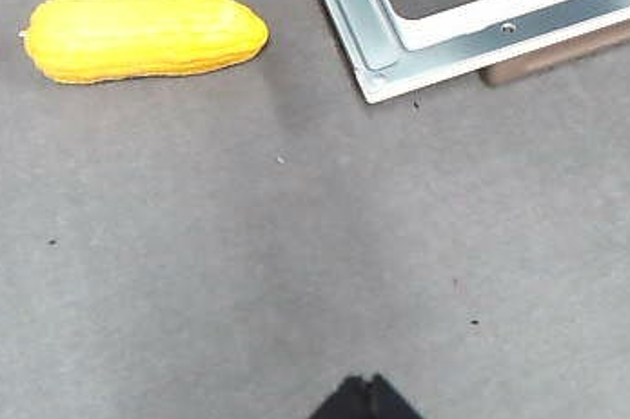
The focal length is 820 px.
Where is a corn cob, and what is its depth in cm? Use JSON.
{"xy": [146, 38], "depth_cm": 46.3}
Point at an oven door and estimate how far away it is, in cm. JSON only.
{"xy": [387, 38], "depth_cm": 43.9}
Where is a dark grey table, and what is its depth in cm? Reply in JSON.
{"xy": [135, 272], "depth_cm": 44.5}
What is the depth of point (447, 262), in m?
0.441
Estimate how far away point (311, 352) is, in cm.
42.5
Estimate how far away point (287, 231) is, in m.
0.452
